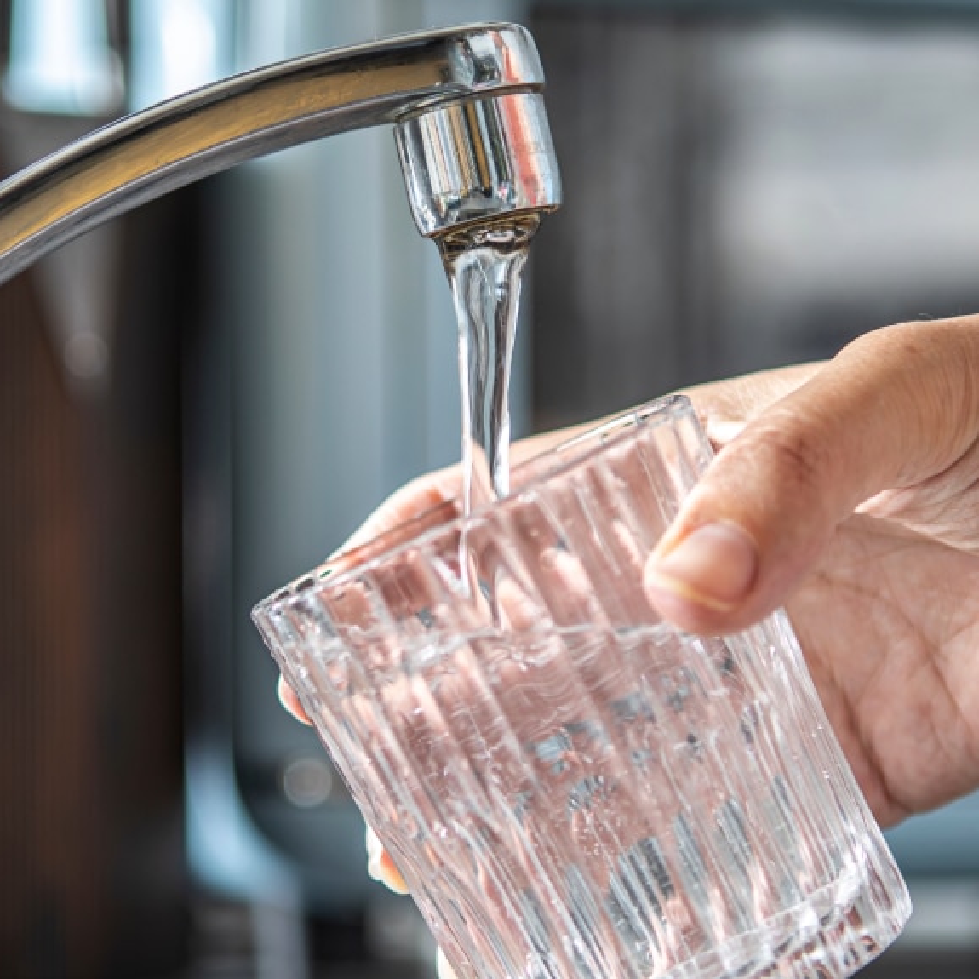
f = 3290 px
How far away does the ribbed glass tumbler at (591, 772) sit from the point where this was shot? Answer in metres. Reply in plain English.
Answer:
0.512 m from the camera.
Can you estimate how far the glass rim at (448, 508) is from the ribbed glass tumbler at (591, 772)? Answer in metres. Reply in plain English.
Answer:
Looks like 0.047 m.
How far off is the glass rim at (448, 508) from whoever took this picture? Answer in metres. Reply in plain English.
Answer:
Estimated at 0.518 m.
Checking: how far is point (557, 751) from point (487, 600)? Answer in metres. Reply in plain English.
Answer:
They're about 0.028 m apart.
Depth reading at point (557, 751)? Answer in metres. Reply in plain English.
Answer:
Roughly 0.511 m from the viewpoint.
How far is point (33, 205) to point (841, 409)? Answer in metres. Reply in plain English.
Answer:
I get 0.137 m.
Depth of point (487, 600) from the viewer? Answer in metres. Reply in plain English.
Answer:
0.501 m or so.
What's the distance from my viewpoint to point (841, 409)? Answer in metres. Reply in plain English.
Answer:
The camera is 0.521 m from point (841, 409).
